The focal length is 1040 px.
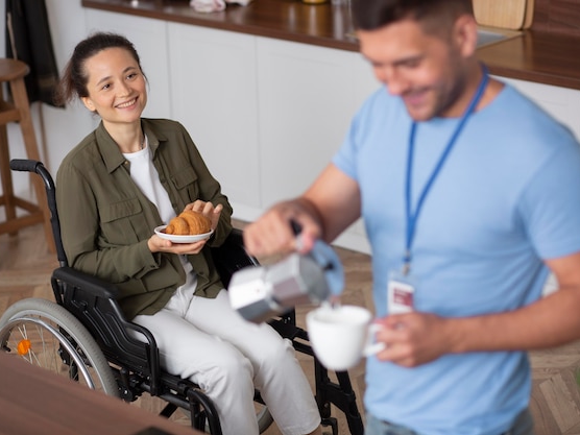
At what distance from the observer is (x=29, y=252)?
447 centimetres

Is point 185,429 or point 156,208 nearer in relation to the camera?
point 185,429

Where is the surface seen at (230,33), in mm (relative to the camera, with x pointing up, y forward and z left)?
(760, 4316, 248)

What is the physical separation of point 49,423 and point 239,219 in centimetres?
292

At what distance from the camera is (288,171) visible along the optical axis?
4387 millimetres

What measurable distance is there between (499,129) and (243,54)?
2.98 m

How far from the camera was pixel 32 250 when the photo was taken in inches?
177

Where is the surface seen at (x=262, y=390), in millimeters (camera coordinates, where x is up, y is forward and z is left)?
(-425, 2556, 68)

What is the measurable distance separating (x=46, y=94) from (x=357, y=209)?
131 inches

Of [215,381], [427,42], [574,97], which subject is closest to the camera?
[427,42]

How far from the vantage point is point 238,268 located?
2.71 m

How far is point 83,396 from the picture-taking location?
5.97ft

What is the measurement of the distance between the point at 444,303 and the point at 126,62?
141cm

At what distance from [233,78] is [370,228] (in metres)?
2.88

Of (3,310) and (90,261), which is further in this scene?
(3,310)

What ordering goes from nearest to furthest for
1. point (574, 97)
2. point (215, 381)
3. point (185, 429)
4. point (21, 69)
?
point (185, 429) < point (215, 381) < point (574, 97) < point (21, 69)

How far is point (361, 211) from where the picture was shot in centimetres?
170

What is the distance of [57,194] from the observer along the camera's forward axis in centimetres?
256

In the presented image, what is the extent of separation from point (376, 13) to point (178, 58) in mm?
3250

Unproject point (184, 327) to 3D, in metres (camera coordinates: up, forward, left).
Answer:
(-0.27, 2.53, 0.26)

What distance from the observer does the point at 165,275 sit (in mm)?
2590

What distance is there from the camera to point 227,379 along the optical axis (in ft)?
7.96

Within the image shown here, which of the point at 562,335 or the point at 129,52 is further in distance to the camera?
the point at 129,52
